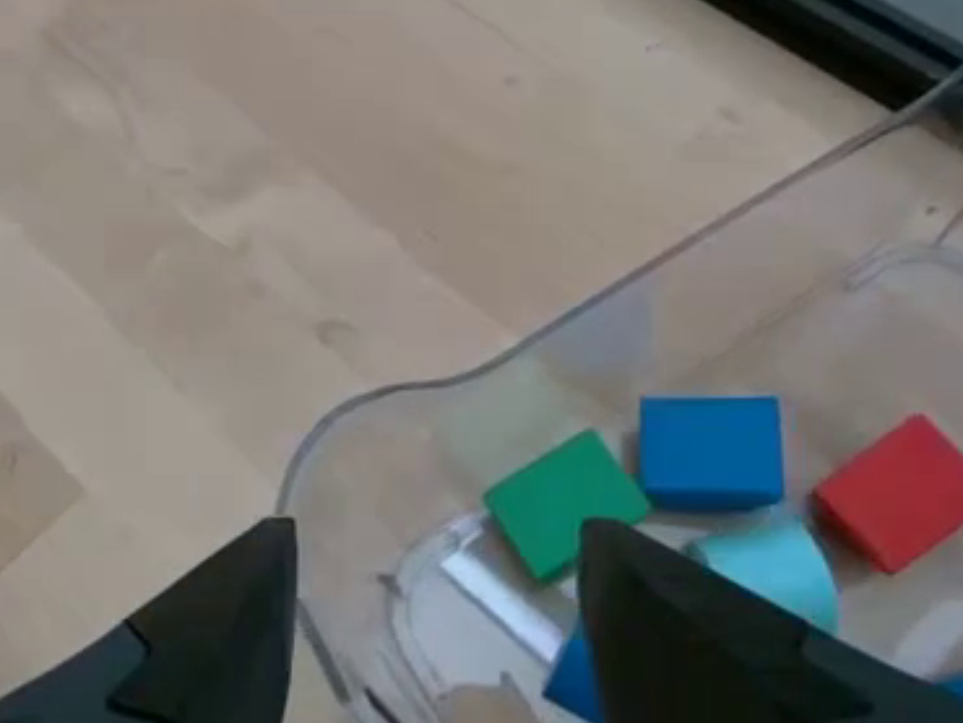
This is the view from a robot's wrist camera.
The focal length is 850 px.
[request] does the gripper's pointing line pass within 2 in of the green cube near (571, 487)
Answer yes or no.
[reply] No.
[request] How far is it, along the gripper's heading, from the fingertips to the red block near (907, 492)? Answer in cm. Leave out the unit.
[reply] 11.3
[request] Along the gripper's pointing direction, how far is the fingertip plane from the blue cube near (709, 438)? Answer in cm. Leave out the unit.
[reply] 12.8
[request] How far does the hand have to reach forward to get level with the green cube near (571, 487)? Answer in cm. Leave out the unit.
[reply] 12.4
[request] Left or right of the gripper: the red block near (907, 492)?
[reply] right
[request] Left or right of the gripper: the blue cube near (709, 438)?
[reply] right
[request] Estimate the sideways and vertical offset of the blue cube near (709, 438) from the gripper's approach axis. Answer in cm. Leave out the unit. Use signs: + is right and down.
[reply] (8.9, 3.8)
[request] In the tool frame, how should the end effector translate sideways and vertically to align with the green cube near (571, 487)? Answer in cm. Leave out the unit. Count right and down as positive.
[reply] (4.9, 5.2)
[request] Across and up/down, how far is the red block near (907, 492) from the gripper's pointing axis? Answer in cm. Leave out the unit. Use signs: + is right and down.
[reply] (13.9, 4.8)
